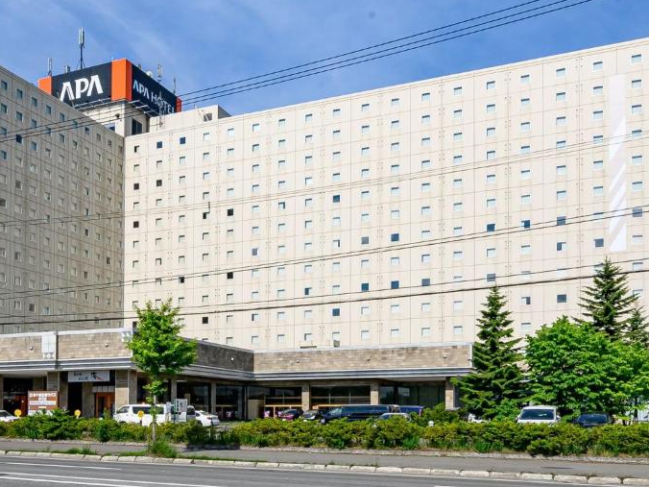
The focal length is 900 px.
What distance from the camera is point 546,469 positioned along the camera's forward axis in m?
27.2

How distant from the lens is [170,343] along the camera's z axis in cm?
3675

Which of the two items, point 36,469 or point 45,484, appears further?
point 36,469

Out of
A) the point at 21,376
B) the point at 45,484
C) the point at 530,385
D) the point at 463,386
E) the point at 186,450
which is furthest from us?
the point at 21,376

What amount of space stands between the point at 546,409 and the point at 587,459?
1465 centimetres

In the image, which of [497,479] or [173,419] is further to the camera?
[173,419]

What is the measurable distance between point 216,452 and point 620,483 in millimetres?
15180

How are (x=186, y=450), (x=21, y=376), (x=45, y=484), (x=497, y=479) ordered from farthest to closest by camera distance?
(x=21, y=376), (x=186, y=450), (x=497, y=479), (x=45, y=484)

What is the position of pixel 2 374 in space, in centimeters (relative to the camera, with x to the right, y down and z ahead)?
(-2538, 1029, 7048)

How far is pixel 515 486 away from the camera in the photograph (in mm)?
22663

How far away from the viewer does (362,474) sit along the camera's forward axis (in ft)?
90.1

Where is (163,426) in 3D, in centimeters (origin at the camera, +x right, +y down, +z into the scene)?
(-677, 769, 3802)

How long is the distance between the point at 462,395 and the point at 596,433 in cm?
4039

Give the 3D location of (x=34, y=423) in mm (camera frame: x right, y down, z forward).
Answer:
(-12907, 7972, 39922)

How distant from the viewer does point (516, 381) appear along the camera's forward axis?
198 ft

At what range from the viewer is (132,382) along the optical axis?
64957mm

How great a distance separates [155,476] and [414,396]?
57.8 meters

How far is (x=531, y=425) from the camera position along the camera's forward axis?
102 ft

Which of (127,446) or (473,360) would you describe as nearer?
(127,446)

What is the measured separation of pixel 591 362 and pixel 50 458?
29075 mm

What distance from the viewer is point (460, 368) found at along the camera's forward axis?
237 feet

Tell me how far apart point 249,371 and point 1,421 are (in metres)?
37.2

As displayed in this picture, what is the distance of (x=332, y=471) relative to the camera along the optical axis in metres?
28.2
